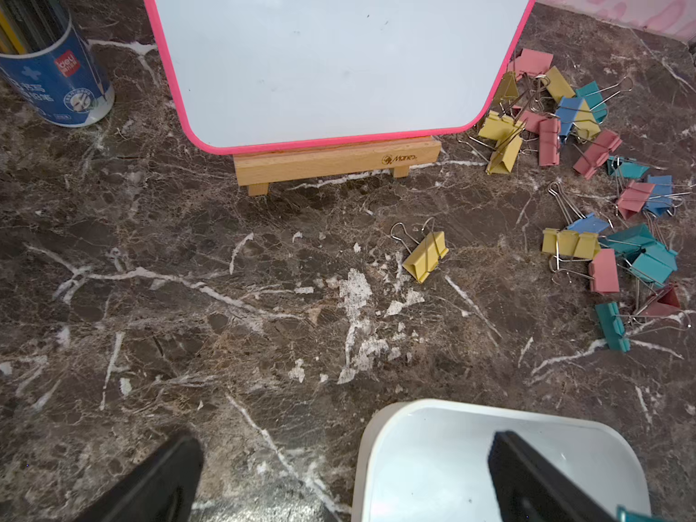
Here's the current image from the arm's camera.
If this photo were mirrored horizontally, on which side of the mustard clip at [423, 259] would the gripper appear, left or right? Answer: right
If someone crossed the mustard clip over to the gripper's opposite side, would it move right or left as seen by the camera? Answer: left
